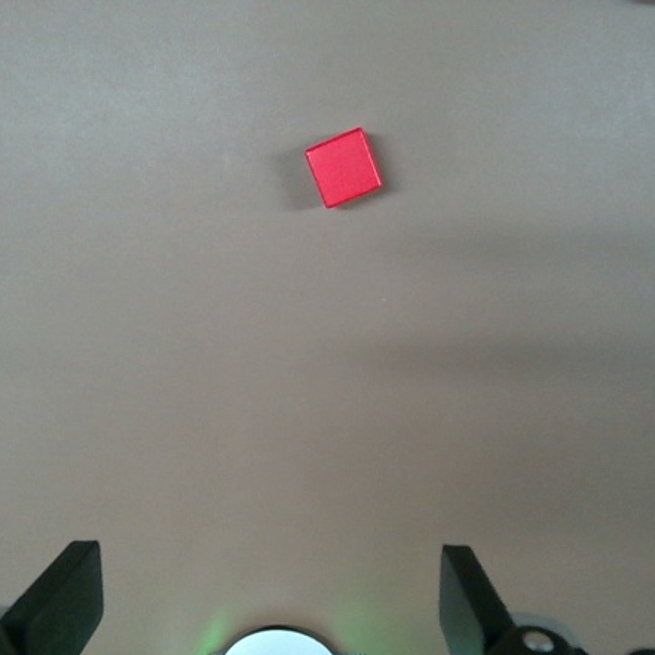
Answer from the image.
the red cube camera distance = 46.6 cm
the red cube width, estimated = 4.8 cm
